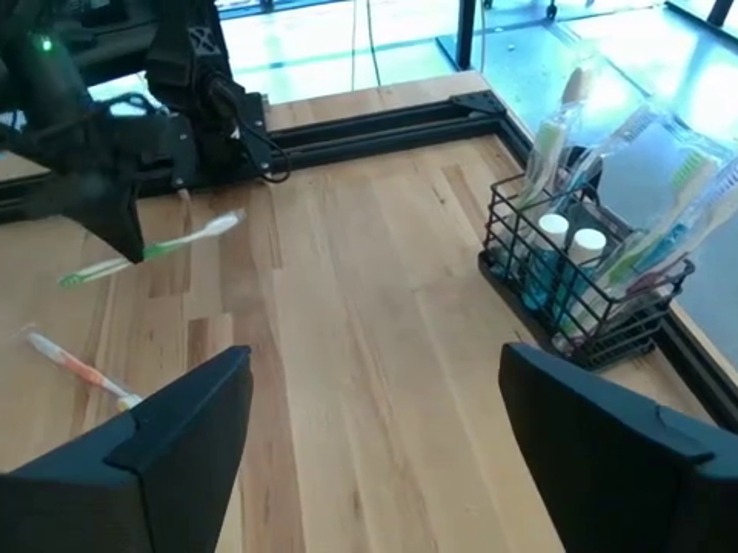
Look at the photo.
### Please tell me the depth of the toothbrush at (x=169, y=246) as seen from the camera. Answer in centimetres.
55.9 centimetres

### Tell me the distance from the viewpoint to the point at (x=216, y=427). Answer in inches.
3.2 inches

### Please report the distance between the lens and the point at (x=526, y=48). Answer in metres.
2.811 metres

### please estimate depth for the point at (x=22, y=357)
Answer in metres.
0.460 metres

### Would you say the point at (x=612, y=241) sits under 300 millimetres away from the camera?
no

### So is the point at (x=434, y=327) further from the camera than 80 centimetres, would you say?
no

